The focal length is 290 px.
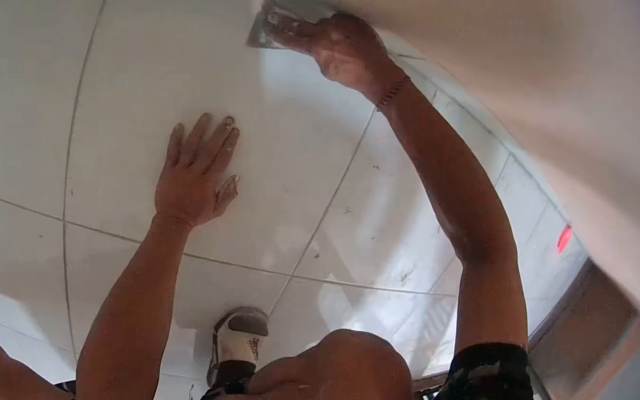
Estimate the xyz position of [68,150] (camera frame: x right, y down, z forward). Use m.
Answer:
(-0.334, -0.070, 0.284)

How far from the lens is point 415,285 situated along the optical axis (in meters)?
0.668

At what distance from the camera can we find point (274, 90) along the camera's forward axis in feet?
1.195

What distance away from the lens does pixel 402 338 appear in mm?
788

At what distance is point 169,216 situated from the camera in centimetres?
34.7

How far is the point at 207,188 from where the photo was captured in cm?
35.5

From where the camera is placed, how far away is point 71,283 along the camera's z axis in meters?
0.367

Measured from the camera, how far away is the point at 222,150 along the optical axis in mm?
351

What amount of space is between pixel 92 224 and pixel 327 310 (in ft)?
1.615

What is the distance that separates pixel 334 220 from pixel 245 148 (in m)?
0.192

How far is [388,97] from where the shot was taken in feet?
0.955

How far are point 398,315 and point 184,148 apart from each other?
0.652 m

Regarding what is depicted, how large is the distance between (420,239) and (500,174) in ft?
0.856

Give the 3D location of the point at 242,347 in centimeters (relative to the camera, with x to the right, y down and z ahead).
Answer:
(-14.1, 29.3, 51.0)

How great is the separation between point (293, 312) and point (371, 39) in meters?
0.495

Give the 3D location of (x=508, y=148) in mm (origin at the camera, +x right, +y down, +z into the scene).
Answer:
(442, -113, 565)

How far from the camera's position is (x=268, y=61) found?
343 mm

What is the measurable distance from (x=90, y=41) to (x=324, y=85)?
32.0 cm
